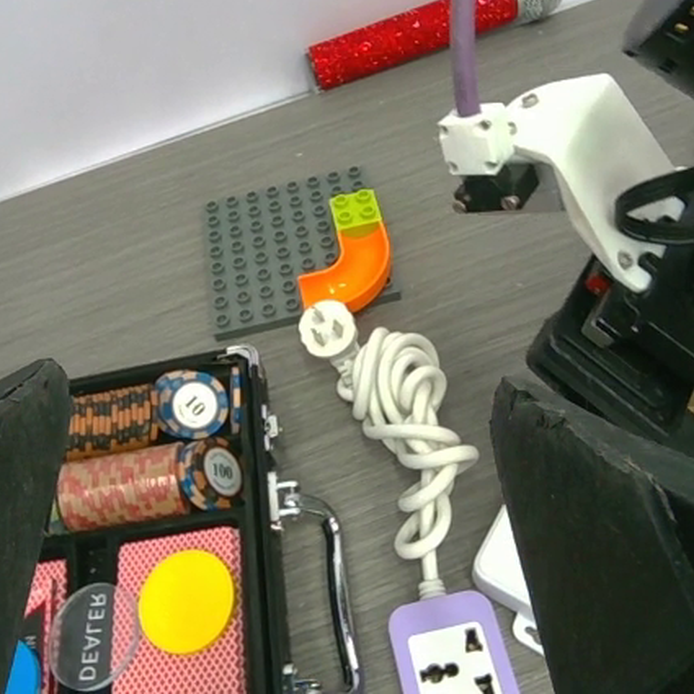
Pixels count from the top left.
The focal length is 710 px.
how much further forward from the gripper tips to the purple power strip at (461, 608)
0.018 m.
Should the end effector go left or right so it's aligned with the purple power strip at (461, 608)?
Right.
